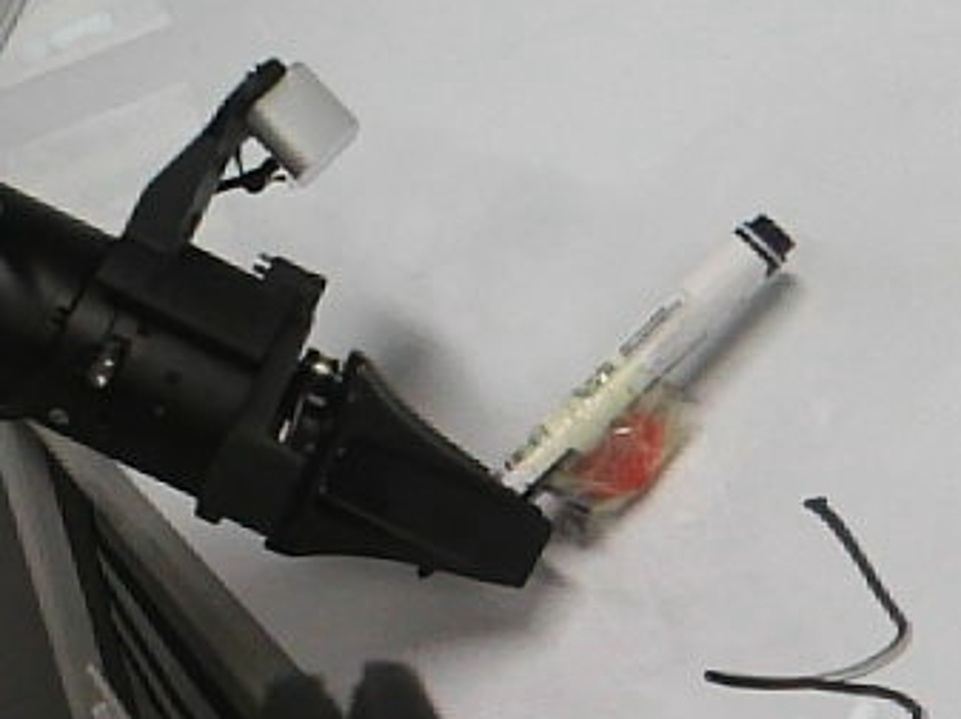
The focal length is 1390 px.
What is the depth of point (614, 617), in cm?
39.2
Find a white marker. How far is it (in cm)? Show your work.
Position in the image: (694, 318)
Edges: (523, 488), (779, 232)
Apparent size = sqrt((779 - 523)**2 + (488 - 232)**2) = 362 px
Real size ~ 9.8 cm
Depth = focal length * real size / apparent size = 1390 * 9.8 / 362 = 37.6 cm
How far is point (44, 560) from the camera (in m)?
1.033
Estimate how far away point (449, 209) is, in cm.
50.3
